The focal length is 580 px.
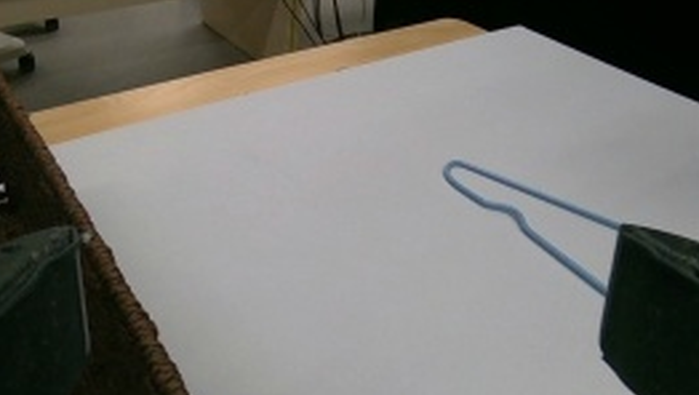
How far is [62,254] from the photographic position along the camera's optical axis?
80 millimetres

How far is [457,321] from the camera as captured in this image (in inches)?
13.43

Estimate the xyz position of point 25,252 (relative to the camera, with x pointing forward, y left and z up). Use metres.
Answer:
(0.078, 0.046, -0.008)

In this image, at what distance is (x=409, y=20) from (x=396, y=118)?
3.375 feet

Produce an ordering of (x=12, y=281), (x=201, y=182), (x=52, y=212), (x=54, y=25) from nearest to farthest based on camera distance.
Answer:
(x=12, y=281) → (x=52, y=212) → (x=201, y=182) → (x=54, y=25)

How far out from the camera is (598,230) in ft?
1.403

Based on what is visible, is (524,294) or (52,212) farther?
(524,294)

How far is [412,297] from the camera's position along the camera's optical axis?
352 mm

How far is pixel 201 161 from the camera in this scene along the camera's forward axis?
43.8cm

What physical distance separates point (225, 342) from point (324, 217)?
0.126 metres

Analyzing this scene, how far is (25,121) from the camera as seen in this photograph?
238 mm

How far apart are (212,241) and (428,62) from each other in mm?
357

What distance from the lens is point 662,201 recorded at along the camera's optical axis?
1.537 feet

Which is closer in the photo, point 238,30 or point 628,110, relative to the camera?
point 628,110

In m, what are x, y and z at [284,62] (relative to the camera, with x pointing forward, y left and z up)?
(0.623, 0.072, 0.144)

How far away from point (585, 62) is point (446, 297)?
0.434m

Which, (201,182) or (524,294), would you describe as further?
(201,182)

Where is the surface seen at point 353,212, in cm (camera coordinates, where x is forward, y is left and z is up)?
(41.1, -0.1, -1.1)

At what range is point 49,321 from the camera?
77 mm

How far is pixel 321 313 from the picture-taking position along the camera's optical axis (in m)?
0.331

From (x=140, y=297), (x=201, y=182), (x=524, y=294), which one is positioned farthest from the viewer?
(x=201, y=182)

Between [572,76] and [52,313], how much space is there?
64.4cm

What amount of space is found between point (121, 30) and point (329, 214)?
6.229 ft
